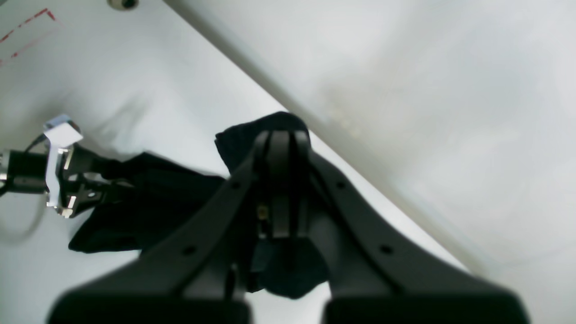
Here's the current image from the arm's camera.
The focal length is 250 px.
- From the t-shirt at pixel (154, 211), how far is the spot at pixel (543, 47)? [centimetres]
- Approximately 69.7 cm.
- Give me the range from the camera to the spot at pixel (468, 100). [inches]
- It's roughly 17.3 in from the lens.
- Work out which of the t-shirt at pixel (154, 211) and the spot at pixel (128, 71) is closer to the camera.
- Pretty sure it's the t-shirt at pixel (154, 211).
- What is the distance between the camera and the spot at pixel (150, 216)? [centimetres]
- Roughly 48.6 cm.
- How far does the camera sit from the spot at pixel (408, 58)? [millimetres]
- About 453 mm.
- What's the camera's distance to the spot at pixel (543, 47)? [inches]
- Roughly 13.5 in.
